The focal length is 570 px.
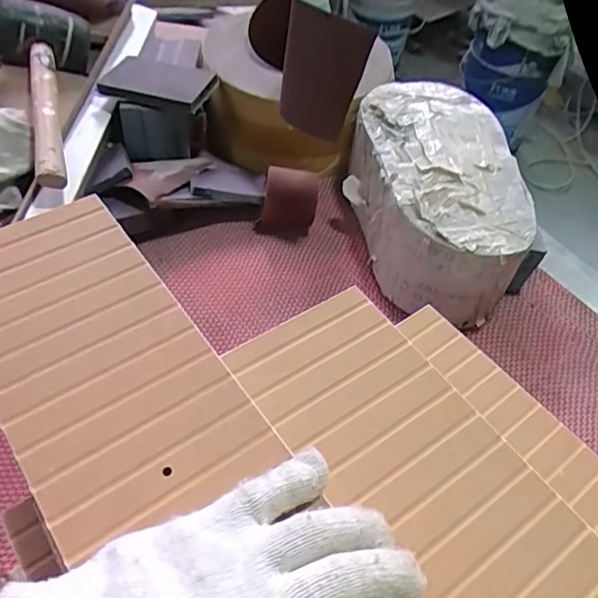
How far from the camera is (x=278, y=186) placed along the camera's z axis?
24.69 inches

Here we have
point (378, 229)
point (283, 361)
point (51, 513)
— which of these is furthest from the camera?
point (378, 229)

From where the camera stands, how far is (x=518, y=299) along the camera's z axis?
644 mm

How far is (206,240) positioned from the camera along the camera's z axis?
688 mm

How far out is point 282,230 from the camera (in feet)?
2.262

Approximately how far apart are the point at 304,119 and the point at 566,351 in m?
0.398

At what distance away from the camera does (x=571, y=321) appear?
63.8 cm

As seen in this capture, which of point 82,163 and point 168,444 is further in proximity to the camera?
point 82,163

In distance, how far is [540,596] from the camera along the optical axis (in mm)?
278

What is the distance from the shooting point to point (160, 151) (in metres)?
0.698

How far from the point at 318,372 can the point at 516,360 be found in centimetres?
34.0

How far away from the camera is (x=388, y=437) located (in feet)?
1.060

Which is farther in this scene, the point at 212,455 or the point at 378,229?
the point at 378,229

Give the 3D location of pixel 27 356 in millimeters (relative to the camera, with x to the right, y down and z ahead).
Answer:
(-151, 32, 316)

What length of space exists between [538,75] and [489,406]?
146.9 centimetres

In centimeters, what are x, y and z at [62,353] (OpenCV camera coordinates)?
(-13.2, 3.1, 31.9)

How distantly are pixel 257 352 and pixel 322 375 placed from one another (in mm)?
42

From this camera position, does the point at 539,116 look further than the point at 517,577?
Yes

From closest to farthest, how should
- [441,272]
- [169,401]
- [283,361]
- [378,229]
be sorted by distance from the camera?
[169,401] → [283,361] → [441,272] → [378,229]

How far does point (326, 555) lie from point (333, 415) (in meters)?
0.098

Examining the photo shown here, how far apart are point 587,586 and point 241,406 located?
0.638 ft

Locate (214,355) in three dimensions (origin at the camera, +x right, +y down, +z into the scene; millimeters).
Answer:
(-49, 32, 328)

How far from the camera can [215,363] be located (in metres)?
0.324
